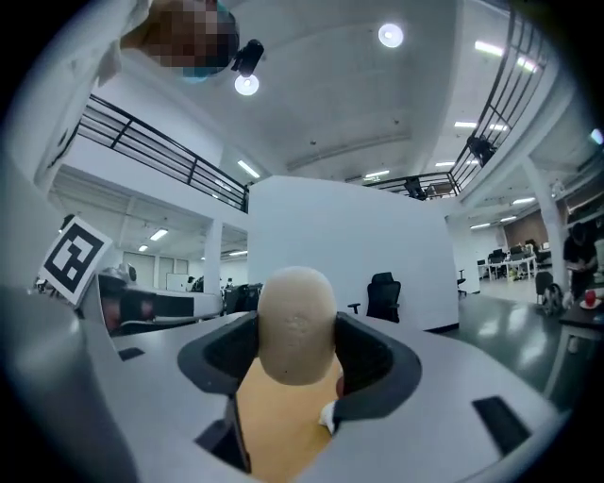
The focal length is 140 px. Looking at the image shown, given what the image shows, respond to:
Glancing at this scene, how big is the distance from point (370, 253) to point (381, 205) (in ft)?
2.806

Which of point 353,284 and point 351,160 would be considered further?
point 351,160

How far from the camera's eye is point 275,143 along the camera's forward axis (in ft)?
14.780

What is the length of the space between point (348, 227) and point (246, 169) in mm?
4302

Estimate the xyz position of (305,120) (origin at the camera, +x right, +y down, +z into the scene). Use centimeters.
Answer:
(9.1, -385.4, 372.1)

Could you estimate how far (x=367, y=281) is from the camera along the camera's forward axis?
81.69 inches

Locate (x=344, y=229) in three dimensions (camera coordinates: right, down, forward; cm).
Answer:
(71.9, -20.3, 235.1)

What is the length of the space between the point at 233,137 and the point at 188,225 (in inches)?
107.52

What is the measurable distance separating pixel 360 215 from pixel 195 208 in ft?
9.303

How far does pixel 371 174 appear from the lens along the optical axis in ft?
19.246

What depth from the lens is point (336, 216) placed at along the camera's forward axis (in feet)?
8.014

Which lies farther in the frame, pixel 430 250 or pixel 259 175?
pixel 259 175

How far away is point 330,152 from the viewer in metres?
5.041

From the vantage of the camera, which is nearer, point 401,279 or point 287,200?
point 401,279

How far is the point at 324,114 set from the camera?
139.49 inches

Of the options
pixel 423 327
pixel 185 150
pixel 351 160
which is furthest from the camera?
pixel 351 160

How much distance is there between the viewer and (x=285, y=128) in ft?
13.013

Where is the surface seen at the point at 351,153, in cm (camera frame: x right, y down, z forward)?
(197.0, -355.2, 502.9)

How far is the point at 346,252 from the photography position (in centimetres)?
226.8

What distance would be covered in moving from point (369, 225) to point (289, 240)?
1.440 m

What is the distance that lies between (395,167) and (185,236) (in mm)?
8658

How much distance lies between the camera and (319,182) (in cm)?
269.4

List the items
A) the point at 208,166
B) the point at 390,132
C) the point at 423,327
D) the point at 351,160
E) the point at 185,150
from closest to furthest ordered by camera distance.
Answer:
the point at 423,327
the point at 185,150
the point at 208,166
the point at 390,132
the point at 351,160
